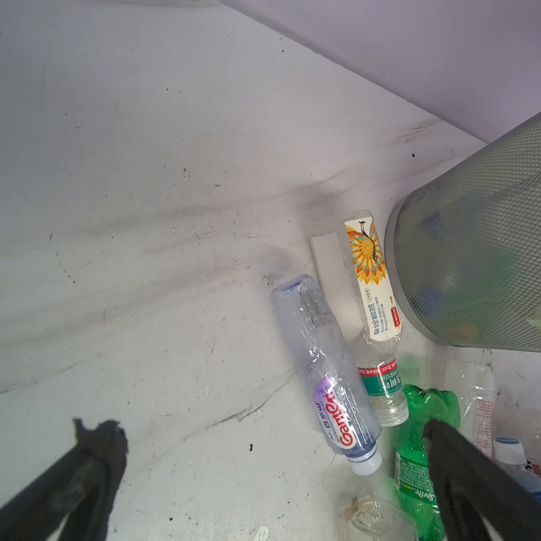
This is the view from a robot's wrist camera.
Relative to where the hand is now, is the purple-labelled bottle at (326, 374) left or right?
Right
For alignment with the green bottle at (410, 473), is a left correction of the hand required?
No
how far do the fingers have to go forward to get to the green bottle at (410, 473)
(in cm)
Around 12.5 cm
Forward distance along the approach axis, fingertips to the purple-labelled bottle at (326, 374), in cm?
Around 14.3 cm
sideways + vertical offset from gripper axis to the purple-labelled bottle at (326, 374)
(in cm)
Right by 4.2 cm, down by 12.0 cm
